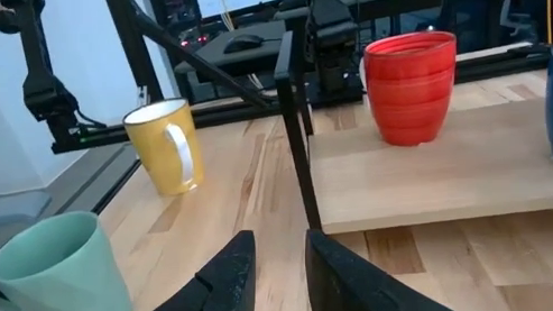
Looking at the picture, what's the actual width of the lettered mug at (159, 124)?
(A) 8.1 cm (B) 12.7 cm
A
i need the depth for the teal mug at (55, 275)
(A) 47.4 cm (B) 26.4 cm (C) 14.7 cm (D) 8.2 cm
B
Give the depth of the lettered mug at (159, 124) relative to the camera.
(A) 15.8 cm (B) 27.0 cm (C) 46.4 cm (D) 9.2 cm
C
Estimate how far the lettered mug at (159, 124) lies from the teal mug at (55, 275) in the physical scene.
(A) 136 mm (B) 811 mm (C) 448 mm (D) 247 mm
D
